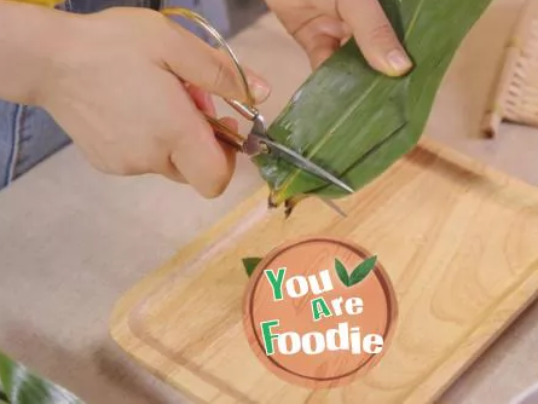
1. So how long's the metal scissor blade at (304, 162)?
2 inches.
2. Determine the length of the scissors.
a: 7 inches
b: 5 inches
b: 5 inches
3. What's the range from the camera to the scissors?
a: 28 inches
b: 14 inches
a: 28 inches
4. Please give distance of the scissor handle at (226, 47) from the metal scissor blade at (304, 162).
3 inches.
